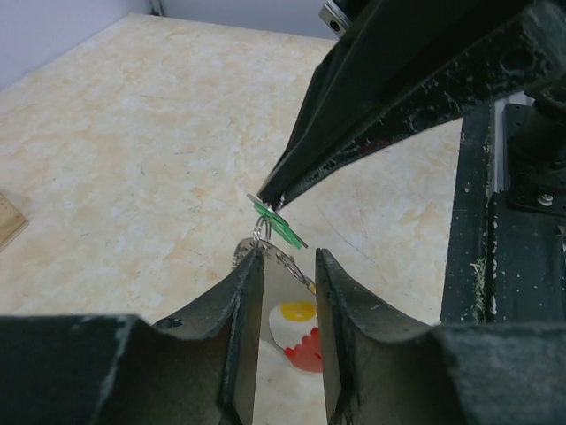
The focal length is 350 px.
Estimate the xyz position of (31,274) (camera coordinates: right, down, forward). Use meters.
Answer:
(-0.251, 0.060, 0.335)

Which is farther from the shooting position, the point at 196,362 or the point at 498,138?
the point at 498,138

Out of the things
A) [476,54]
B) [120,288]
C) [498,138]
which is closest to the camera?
[476,54]

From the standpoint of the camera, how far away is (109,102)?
0.527 metres

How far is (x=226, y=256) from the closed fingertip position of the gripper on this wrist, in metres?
0.205

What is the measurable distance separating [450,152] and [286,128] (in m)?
0.214

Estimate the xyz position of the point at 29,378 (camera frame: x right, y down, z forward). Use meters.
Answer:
(-0.023, 0.015, 0.031)

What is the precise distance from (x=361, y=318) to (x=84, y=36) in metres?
0.815

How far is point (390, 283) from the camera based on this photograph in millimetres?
319

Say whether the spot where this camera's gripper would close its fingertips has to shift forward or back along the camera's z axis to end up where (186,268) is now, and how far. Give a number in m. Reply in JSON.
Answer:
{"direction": "forward", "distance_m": 0.186}

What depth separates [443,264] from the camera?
331 millimetres

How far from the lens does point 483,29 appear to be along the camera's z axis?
3.69 inches

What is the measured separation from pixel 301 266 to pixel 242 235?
0.231ft

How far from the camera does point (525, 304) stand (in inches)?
11.79

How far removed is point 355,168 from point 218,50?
382mm

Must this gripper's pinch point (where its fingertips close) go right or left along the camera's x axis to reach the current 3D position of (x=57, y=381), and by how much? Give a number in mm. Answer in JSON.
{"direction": "left", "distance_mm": 21}

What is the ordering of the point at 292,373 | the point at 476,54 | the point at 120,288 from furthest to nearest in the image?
the point at 120,288
the point at 292,373
the point at 476,54

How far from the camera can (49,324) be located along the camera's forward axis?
0.111 feet

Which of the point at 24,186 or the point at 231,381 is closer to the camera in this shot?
the point at 231,381

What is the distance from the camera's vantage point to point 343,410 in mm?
70

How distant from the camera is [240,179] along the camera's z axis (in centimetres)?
41.2

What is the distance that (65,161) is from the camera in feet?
1.445

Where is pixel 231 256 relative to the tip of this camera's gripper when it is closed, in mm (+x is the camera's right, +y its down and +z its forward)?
(-57, 24, 194)

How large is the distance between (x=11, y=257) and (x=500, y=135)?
58.9cm

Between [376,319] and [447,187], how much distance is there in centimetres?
35.9

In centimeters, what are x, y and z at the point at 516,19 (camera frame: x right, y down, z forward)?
(5.9, -5.0, 8.8)
